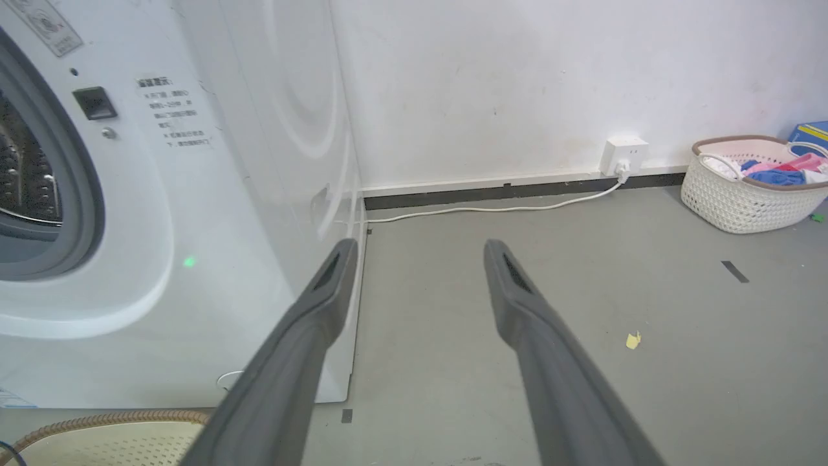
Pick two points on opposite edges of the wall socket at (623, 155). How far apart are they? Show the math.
Real size ~ 11.7 cm
Endpoints: (603, 155), (647, 155)
Size in pixels = 647 - 603 = 44 px
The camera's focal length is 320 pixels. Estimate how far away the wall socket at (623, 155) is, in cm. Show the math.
Depth = focal length * real size / size in pixels = 320 * 11.7 / 44 = 85.1 cm
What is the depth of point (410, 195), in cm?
87.0
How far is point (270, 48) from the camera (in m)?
0.29
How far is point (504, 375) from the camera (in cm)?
52.6
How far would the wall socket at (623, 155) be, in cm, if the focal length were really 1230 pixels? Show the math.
Depth = focal length * real size / size in pixels = 1230 * 11.7 / 44 = 327.1 cm
